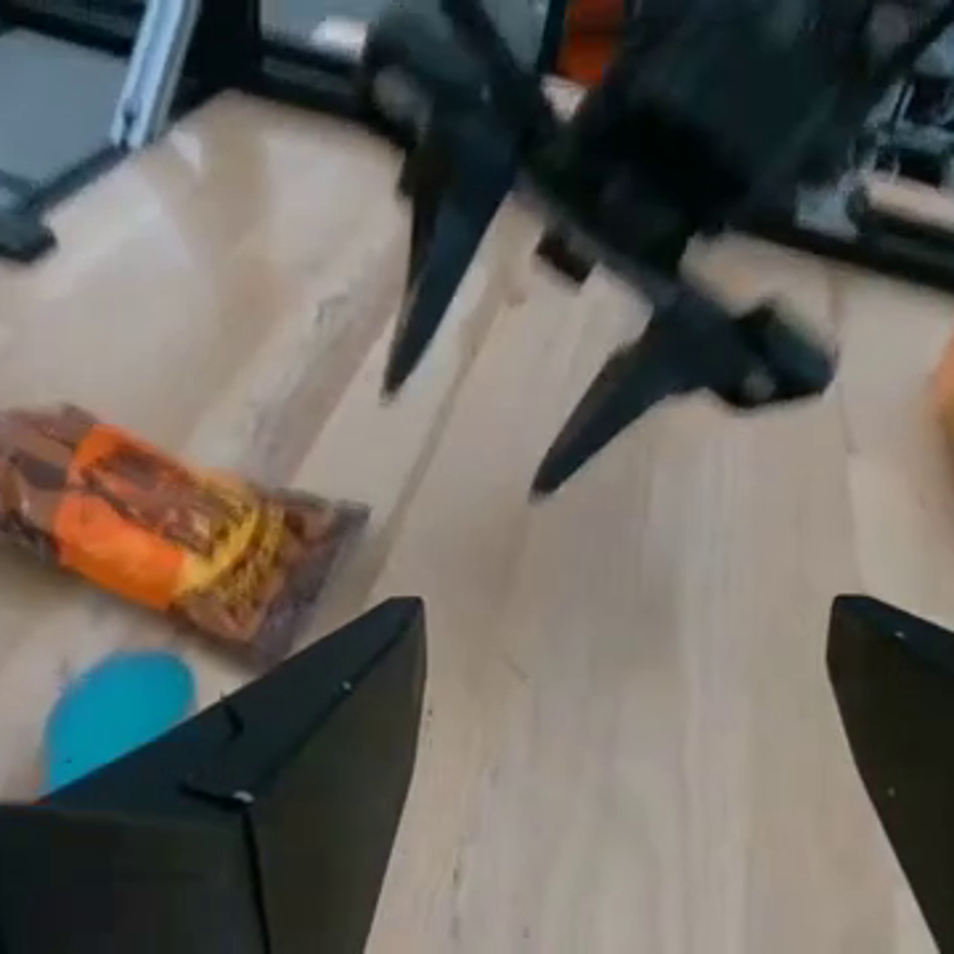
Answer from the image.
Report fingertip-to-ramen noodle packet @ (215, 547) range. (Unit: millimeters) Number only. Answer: 211
